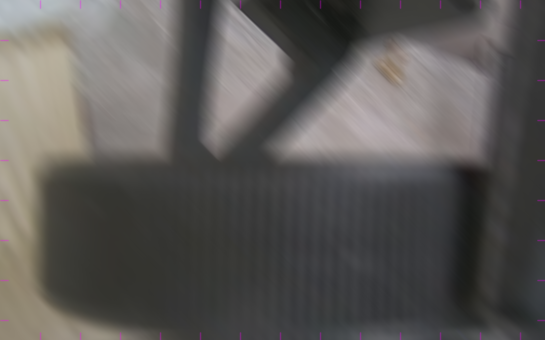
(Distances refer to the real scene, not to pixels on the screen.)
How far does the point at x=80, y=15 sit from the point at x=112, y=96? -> Best guess: 35.7 cm.
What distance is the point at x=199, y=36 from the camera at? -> Its depth is about 13.0 cm.
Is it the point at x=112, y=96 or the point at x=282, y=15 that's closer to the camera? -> The point at x=282, y=15 sits closer.
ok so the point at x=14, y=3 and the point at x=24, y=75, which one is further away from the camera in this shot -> I think the point at x=24, y=75.
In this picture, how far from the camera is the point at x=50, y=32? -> The camera is 13.6 cm from the point at x=50, y=32.
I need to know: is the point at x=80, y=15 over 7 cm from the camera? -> Yes
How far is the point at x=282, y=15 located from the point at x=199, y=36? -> Straight line: 3.0 cm.
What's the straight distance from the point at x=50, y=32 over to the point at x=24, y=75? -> I get 1.4 cm.
